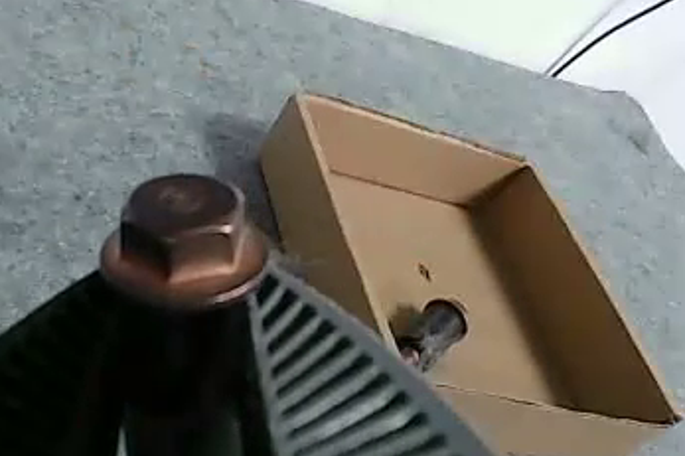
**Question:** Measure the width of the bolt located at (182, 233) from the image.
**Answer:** 0.018 metres.

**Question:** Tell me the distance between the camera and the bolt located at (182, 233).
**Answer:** 0.107 metres.

